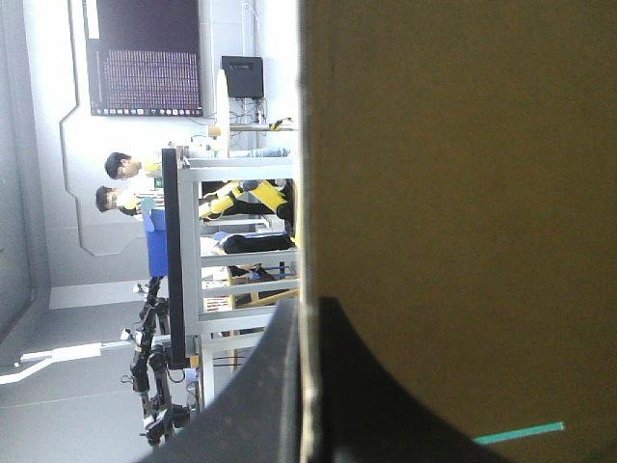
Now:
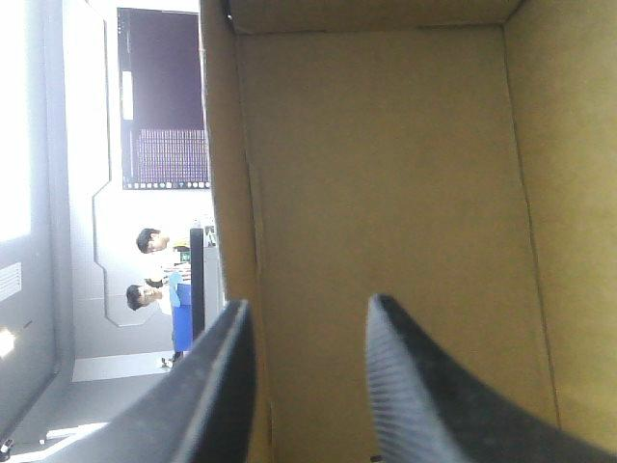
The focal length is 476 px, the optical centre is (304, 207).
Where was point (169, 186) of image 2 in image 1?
[140, 113]
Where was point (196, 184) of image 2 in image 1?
[169, 111]
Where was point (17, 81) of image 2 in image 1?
out of view
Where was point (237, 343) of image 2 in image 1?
on the gripper
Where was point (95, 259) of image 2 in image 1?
[67, 188]
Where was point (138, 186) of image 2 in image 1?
[107, 112]
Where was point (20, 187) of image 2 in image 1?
out of view
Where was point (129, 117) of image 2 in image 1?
[95, 36]
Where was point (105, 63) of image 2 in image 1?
out of view
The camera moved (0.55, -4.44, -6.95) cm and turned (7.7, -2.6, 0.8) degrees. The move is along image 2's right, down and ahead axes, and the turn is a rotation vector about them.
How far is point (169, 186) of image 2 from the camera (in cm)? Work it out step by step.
Match in image 1: (140, 113)
Lens distortion: small
Without the rotation = (140, 113) rotated by (-7.7, 2.6, -0.8) degrees = (166, 181)
Disparity in y = 181 − 186 = -5 px, too small to triangulate
Estimated depth ≈ 421.8 cm
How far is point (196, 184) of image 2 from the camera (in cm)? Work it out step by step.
Match in image 1: (169, 111)
Lens distortion: small
Without the rotation = (169, 111) rotated by (-7.7, 2.6, -0.8) degrees = (193, 179)
Disparity in y = 179 − 184 = -5 px, too small to triangulate
Estimated depth ≈ 425.3 cm
